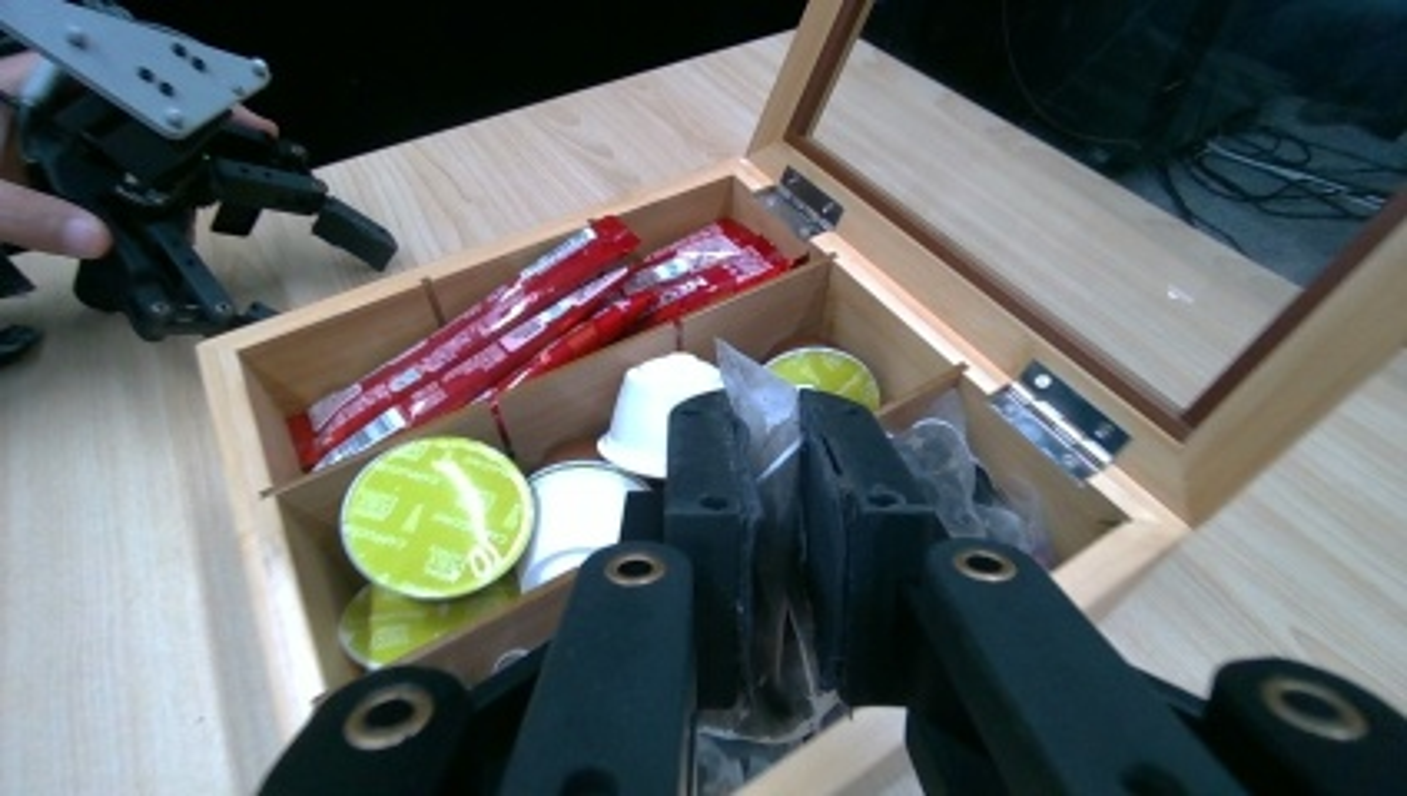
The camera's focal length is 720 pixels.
### What's the physical length of the metal hinge at [1043, 406]?
About 3.5 cm.

### What is the Euclidean distance between the metal hinge at [1043, 406] and the cup at [671, 376]?
About 11.9 cm.

### How wide is the metal hinge at [1043, 406], so I know how far to open the claw?
About 2.0 cm.

### What is the depth value of the metal hinge at [1043, 406]?
About 22.9 cm.

